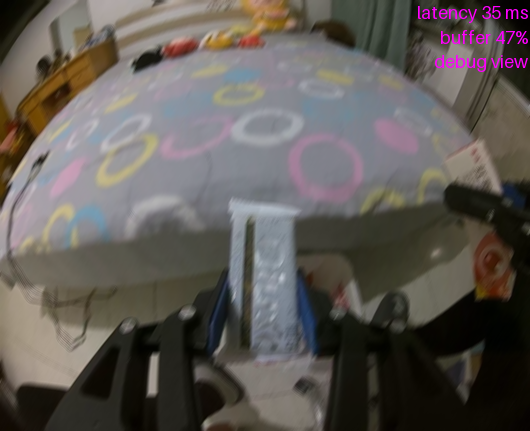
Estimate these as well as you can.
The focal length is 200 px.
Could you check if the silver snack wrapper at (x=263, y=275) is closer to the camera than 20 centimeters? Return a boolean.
True
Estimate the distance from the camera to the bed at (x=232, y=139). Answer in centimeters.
Around 25 centimeters
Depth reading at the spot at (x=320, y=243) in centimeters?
Around 33 centimeters
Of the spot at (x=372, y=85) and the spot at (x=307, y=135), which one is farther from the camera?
The spot at (x=372, y=85)
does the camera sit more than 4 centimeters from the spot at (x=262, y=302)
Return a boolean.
True
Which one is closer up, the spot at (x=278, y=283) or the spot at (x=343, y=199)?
The spot at (x=278, y=283)
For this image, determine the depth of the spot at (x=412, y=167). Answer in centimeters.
Around 24 centimeters
